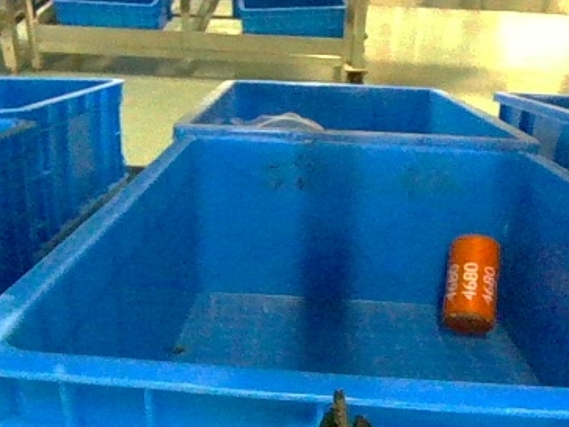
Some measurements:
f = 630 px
Query: Looking at the orange cap at (472, 283), how wide is it in mm?
Result: 44 millimetres.
Query: depth of the orange cap at (472, 283)
(Unit: mm)
Result: 554 millimetres.
Query: What's the biggest dimension of the orange cap at (472, 283) in mm?
Result: 92 millimetres.
